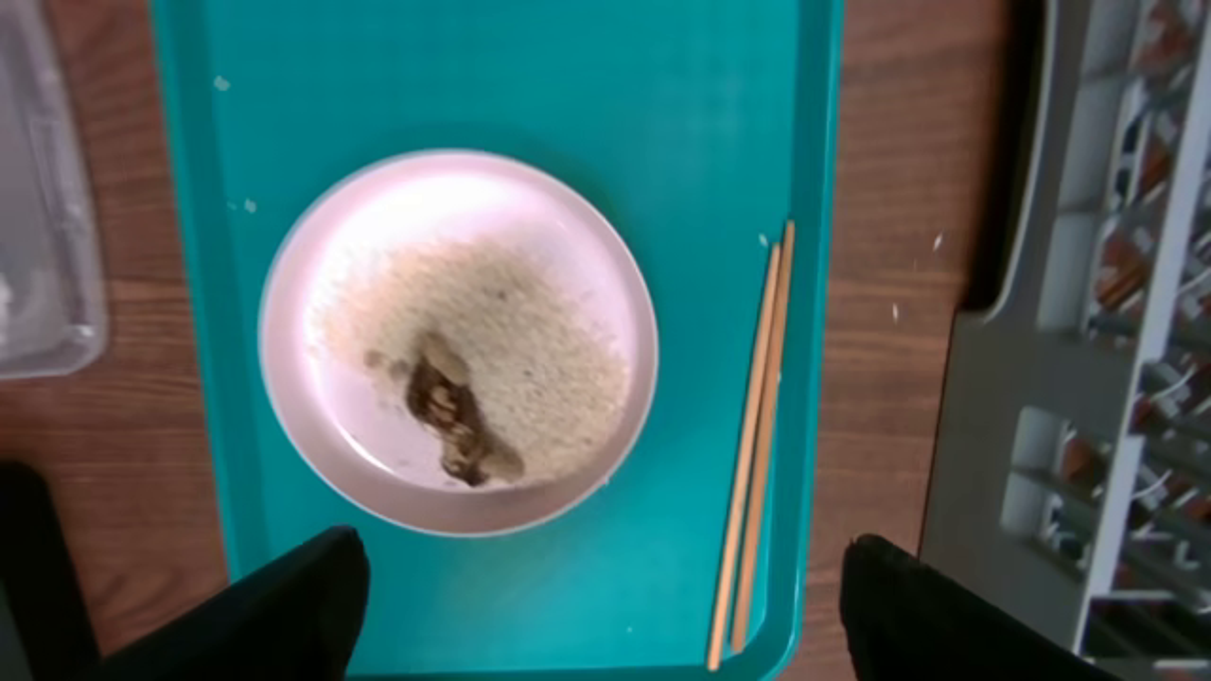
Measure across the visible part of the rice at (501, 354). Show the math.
Physical size ≈ 14.8 cm
Endpoints: (361, 261), (613, 428)
Size in the image = sqrt((613 - 361)^2 + (428 - 261)^2) = 302 px
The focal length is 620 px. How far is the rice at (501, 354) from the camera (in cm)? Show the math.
Depth = focal length * physical size / size in the image = 620 * 14.8 / 302 = 30.4 cm
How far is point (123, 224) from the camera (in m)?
0.294
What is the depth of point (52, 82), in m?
0.279
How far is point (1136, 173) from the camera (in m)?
0.231
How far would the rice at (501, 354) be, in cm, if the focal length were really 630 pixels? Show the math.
Depth = focal length * physical size / size in the image = 630 * 14.8 / 302 = 30.9 cm
